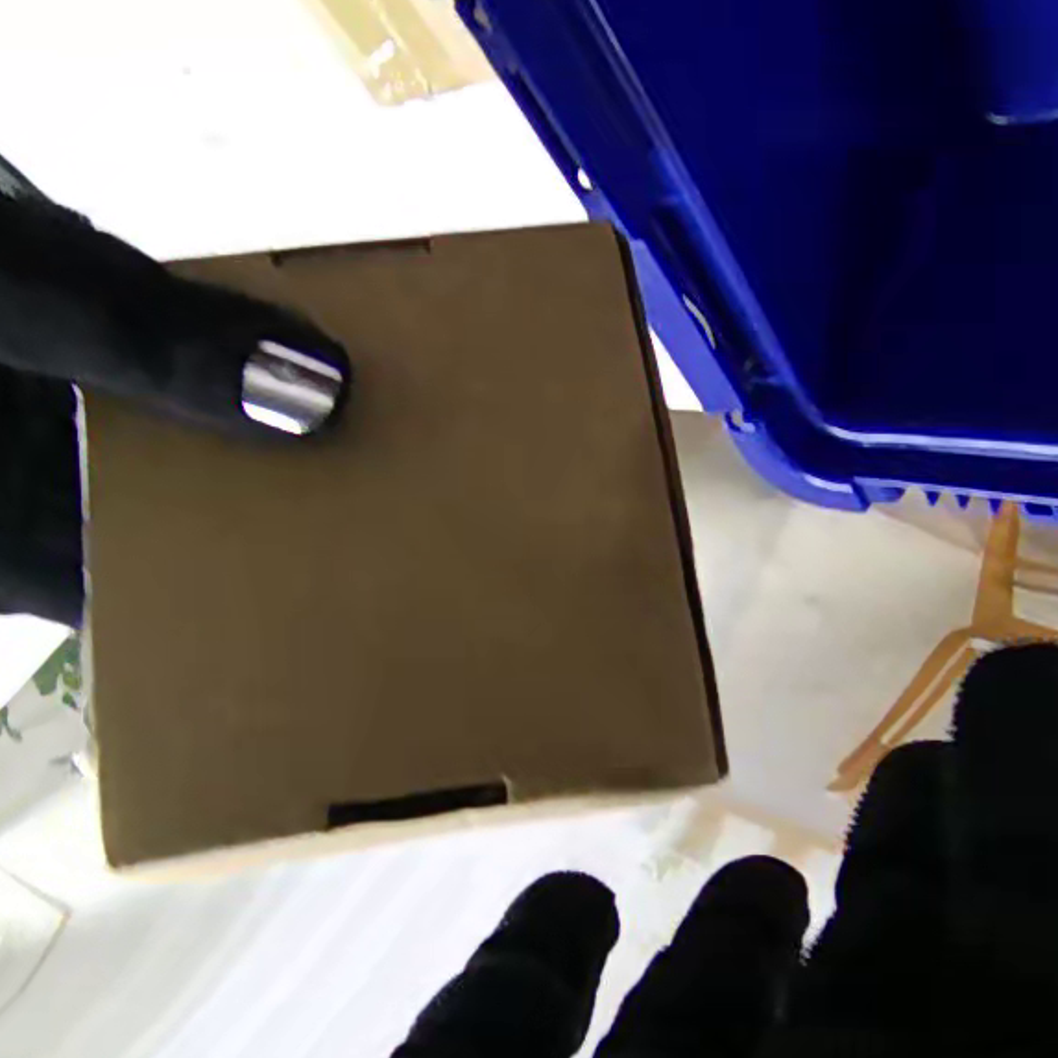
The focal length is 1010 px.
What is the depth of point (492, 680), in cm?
16.6
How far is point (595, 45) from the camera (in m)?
0.228
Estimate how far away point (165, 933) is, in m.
0.716
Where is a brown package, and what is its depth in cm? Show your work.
Pixel: (397, 623)
Opposite edges: (89, 572), (684, 510)
Apparent size = sqrt((684 - 89)^2 + (572 - 510)^2) = 598 px
Real size: about 9.9 cm
Depth = focal length * real size / apparent size = 1010 * 9.9 / 598 = 16.7 cm
